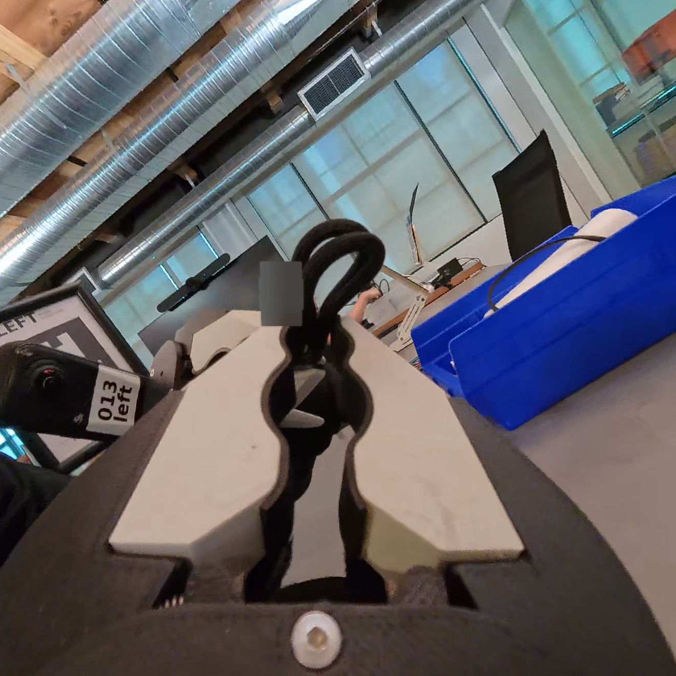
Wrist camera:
Question: Tell me: the spot at pixel column 202, row 113 or the spot at pixel column 329, row 356, which is nearer the camera?
Answer: spot at pixel column 329, row 356

Question: How far back from the lens is the spot at pixel column 202, row 320? (in feet) Number only.
Answer: 0.7

Question: How much extra distance from the camera does the spot at pixel column 395, row 90 have compared with the spot at pixel column 38, row 169? (in feet) Number only.
Answer: 7.7

Question: I need to know: is the spot at pixel column 102, row 18 over 20 feet from the camera?
Answer: No

Question: From this vantage point, how far off is the spot at pixel column 28, row 98? (in feet) Number only.
Answer: 8.1

Question: What's the 3D distance the spot at pixel column 329, row 356 to the spot at pixel column 38, row 169? (in feet) Number only.
Answer: 11.6

